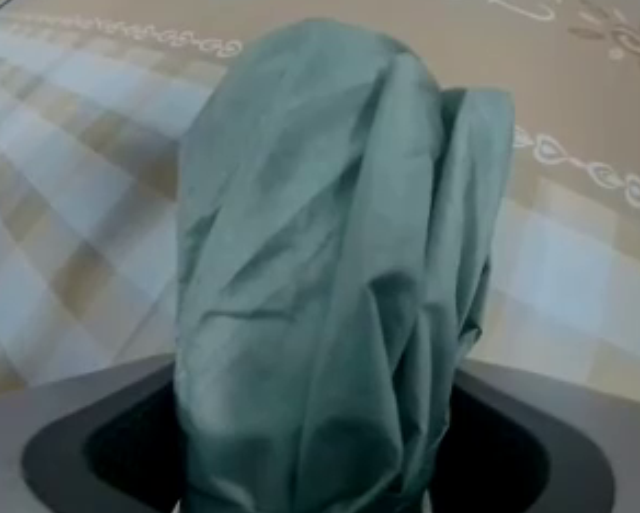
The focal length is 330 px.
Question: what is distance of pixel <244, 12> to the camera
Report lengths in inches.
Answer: 8.0

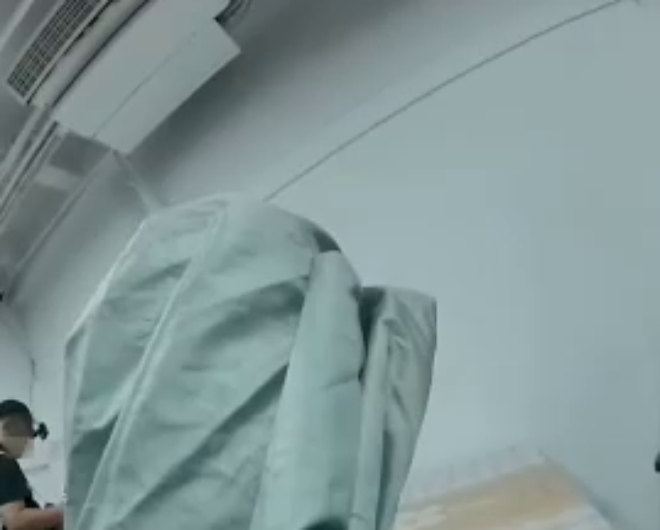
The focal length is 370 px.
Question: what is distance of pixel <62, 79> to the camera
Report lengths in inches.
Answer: 56.9

